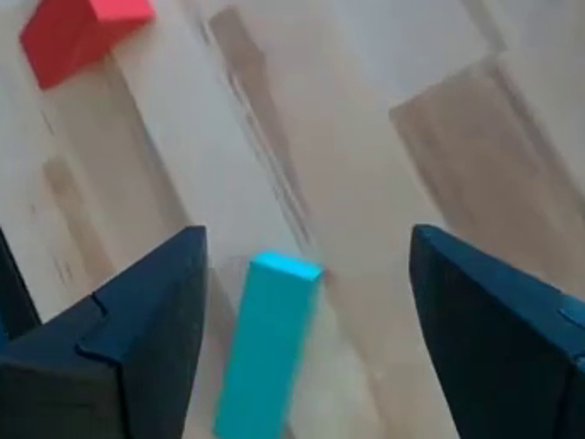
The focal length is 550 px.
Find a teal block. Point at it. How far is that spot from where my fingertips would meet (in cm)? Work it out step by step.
Where the fingertips would meet: pixel (317, 247), depth ~ 10.9 cm
Teal block: pixel (284, 278), depth ~ 19.8 cm
Forward = object depth - fingertip depth = 19.8 - 10.9 = 8.9 cm
Right of the fingertips ~ -0.3 cm
Down from the fingertips ~ 2.7 cm
Total distance = sqrt(forward**2 + right**2 + down**2) = sqrt(8.9**2 + (-0.3)**2 + 2.7**2) = 9.3 cm
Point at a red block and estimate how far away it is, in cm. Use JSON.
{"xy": [92, 9], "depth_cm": 20.3}
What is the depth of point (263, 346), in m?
0.205
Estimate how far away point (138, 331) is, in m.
0.065
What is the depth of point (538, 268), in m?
0.178
